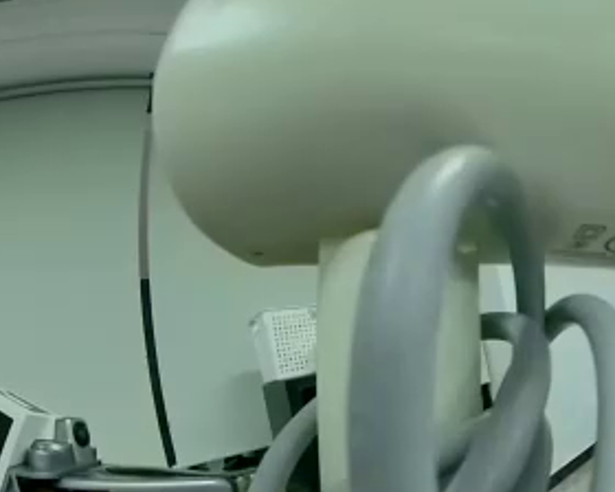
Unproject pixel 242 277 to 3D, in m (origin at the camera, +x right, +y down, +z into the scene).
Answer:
(-0.286, 0.134, 1.517)

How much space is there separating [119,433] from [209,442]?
355 millimetres

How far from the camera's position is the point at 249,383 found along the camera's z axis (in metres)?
1.335

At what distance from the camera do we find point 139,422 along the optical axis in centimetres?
118.2

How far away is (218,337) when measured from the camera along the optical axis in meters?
1.385

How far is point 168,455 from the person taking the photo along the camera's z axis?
1153 mm

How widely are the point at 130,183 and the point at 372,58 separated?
172.3 centimetres

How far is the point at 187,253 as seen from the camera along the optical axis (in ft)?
4.896

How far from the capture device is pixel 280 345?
0.985 meters

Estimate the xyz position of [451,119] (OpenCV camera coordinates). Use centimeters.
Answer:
(2.4, -2.4, 5.7)

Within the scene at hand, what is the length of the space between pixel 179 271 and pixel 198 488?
53.79 inches

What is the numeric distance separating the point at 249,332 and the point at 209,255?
374 millimetres

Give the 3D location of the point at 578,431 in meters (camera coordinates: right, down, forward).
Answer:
(1.799, 1.209, 1.491)

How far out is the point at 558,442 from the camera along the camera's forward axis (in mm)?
1415

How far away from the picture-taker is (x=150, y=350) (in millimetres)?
1300

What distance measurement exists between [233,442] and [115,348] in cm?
59.9

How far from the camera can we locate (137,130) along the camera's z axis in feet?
5.463
